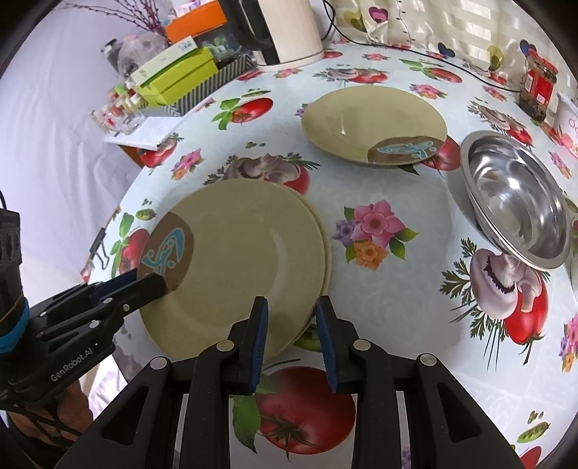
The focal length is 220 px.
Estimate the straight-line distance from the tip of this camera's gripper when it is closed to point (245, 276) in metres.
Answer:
0.039

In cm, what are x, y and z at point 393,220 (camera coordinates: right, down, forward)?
(7.8, -1.9, 15.2)

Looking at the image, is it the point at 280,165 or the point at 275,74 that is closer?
the point at 280,165

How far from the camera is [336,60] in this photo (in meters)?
0.309

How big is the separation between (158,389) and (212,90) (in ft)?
1.669

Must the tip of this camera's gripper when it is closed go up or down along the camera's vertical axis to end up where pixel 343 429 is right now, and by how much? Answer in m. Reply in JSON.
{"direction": "down", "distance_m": 0.081}

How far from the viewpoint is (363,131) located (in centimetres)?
19.1

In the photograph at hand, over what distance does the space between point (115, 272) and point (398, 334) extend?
31.3cm

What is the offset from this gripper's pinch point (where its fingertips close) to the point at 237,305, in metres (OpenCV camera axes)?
(-0.035, 0.003, 0.014)

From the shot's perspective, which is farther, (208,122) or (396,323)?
(208,122)

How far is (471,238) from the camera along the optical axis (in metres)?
0.127

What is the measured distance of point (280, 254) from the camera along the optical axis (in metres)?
0.143

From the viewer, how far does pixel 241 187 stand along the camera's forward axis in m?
0.168

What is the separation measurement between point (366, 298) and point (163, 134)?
1.463ft

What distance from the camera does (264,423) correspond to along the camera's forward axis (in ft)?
0.381

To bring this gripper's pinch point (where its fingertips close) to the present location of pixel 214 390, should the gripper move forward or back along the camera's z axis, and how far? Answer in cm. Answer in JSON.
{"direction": "back", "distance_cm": 7.5}

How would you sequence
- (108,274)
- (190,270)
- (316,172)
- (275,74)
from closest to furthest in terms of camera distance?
(190,270)
(316,172)
(108,274)
(275,74)

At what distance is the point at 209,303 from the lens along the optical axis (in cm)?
14.8

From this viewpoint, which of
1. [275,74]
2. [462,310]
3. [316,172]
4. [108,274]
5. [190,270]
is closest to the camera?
[462,310]

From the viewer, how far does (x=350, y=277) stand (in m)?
0.145

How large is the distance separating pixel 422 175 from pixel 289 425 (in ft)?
0.720

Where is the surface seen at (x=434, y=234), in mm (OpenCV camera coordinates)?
(108, -8, 138)

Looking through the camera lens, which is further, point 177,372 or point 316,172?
point 316,172

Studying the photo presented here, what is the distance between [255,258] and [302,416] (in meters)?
0.113

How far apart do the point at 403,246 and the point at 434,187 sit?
0.064 meters

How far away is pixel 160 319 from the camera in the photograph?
14.2 centimetres

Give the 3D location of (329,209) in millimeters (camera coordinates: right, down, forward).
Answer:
(33, -29, 172)
